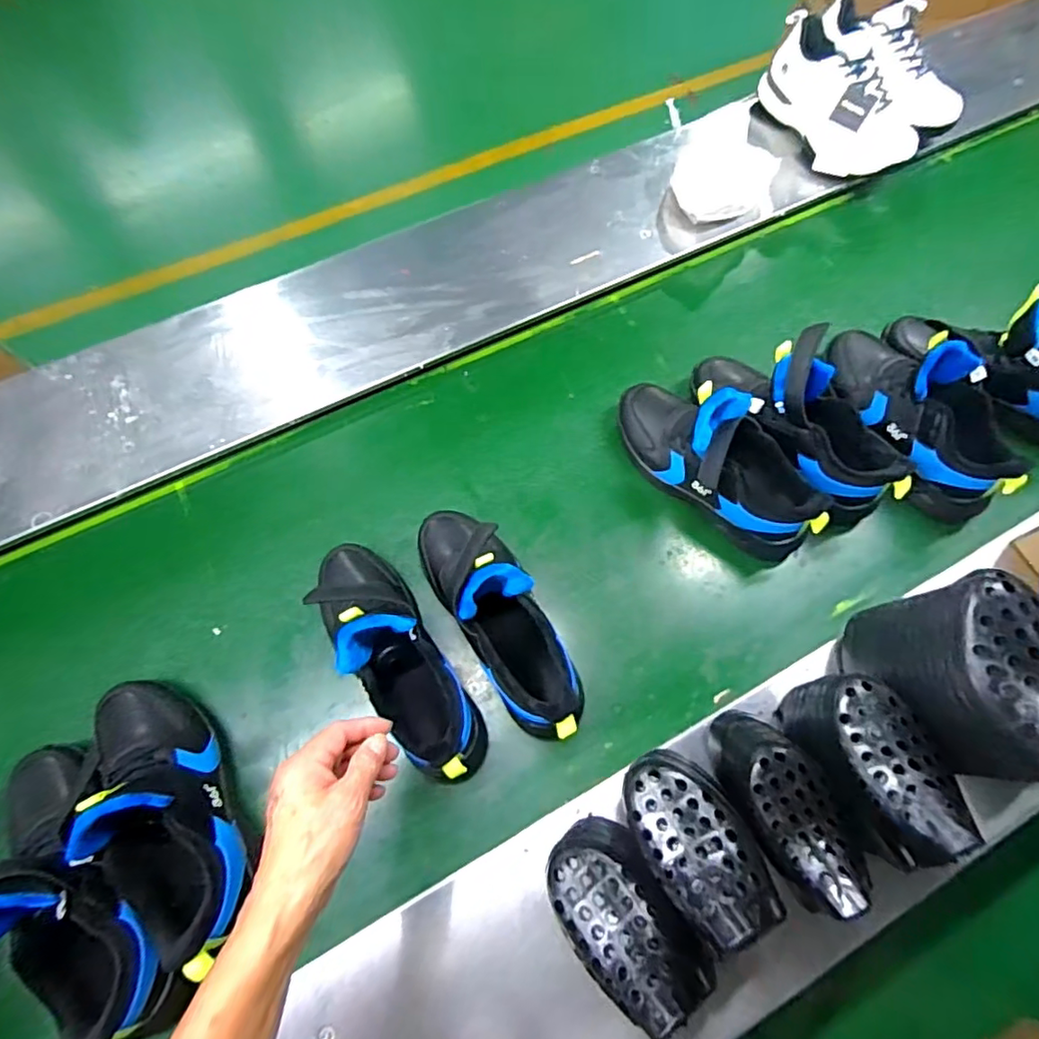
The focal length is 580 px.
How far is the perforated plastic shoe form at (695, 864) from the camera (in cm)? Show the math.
Opposite edges: (639, 758), (759, 938)
Real span parallel to the image plane ≈ 16.6 cm
Span in pixels = √((759 - 639)² + (938 - 758)²) = 216 px
Depth = focal length · real span / span in pixels = 580 · 16.6 / 216 = 44.6 cm
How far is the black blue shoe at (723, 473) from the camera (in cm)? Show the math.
Opposite edges: (631, 386), (822, 529)
Real span parallel to the image plane ≈ 28.6 cm
Span in pixels = √((822 - 631)² + (529 - 386)²) = 239 px
Depth = focal length · real span / span in pixels = 580 · 28.6 / 239 = 69.4 cm
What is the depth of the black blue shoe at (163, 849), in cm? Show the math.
Opposite edges: (168, 682), (168, 973)
Real span parallel to the image plane ≈ 27.3 cm
Span in pixels = 973 - 682 = 291 px
Depth = focal length · real span / span in pixels = 580 · 27.3 / 291 = 54.4 cm
